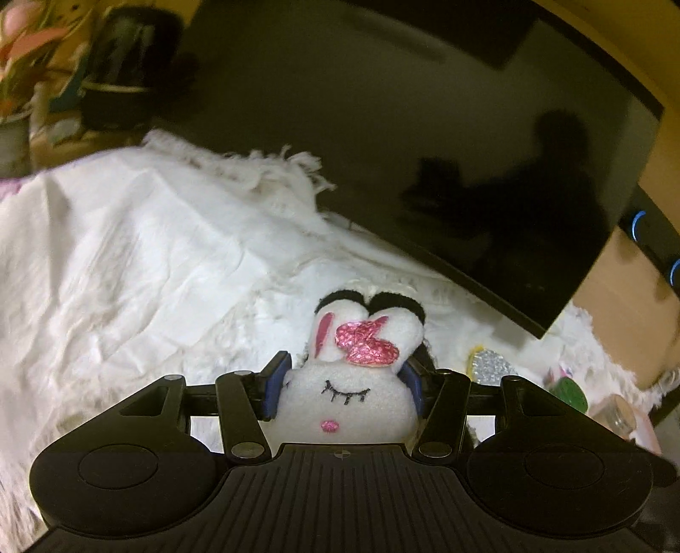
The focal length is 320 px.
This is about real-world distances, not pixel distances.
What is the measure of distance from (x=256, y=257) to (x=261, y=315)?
6.5cm

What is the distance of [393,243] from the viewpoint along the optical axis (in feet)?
1.402

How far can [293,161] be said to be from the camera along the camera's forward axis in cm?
40.0

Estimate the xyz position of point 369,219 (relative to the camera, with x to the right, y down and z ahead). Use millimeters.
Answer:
(34, -83, 424)

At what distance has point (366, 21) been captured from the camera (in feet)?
0.980

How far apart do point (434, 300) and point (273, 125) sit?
1.109ft

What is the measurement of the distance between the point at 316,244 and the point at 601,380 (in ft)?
2.087

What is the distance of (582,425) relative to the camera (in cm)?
5.7

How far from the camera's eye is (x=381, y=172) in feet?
1.278

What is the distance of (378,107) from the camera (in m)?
0.350

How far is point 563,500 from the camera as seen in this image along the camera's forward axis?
38 millimetres

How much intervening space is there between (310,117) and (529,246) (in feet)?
1.089

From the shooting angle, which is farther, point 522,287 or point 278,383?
point 522,287

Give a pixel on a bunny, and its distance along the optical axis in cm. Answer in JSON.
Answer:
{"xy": [347, 398], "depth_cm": 10.7}

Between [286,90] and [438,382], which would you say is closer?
[438,382]

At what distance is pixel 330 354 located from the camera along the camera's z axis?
0.125 m

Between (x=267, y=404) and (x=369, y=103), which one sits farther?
(x=369, y=103)

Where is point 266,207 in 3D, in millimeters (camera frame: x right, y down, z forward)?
(-100, -93, 395)
